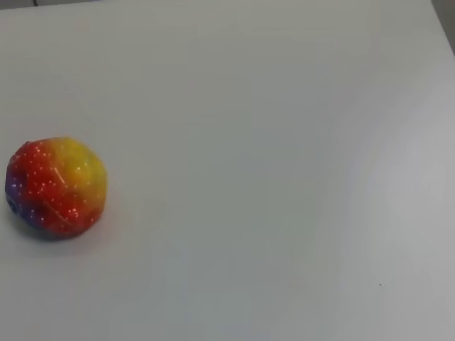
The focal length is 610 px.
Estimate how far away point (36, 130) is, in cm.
49.8
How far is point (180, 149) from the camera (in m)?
0.48
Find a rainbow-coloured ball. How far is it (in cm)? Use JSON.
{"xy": [57, 181], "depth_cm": 39.7}
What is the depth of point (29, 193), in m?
0.40
